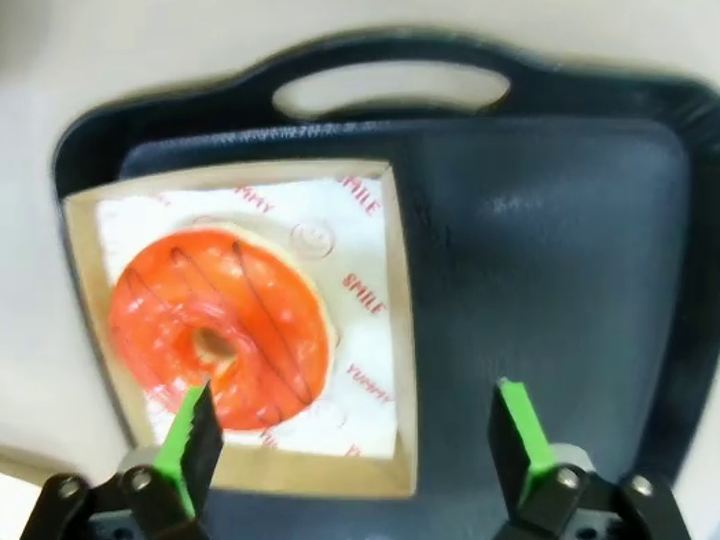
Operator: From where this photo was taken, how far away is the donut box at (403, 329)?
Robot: 0.203 meters
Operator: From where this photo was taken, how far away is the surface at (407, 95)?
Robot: 0.178 meters
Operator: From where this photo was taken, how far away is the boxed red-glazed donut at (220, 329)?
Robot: 0.182 meters
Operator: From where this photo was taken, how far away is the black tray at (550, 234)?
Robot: 0.193 meters
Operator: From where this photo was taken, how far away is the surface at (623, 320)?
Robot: 0.204 meters
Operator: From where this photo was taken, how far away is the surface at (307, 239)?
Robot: 0.189 meters
